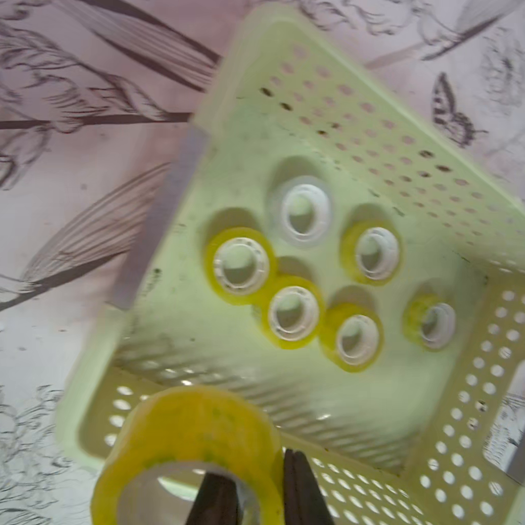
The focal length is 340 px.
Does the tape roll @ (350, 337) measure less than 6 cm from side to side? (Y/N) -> Y.
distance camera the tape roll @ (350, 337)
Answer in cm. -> 27.4 cm.
